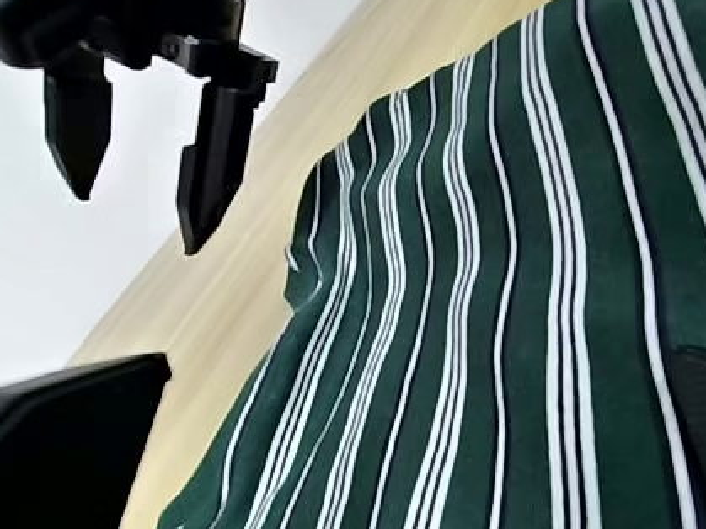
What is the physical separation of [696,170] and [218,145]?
0.20 metres

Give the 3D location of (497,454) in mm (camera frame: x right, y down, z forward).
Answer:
(40, 52, 134)

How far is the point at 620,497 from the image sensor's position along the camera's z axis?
0.338ft

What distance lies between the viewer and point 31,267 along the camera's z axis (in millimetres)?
666

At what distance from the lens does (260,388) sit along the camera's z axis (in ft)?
0.81

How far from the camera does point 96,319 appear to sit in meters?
0.69

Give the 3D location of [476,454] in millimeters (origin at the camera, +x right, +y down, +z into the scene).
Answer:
(35, 54, 139)

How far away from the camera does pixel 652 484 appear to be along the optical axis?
0.10 metres

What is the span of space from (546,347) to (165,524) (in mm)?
193

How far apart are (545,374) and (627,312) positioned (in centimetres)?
2.7

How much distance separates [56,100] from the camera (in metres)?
0.24

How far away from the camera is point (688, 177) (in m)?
0.14

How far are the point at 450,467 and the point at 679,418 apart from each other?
0.204ft

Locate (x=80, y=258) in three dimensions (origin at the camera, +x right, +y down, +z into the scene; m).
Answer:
(-0.357, -0.005, 0.696)

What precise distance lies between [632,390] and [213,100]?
8.77 inches

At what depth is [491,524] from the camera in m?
0.12

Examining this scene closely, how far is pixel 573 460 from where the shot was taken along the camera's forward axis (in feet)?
0.38
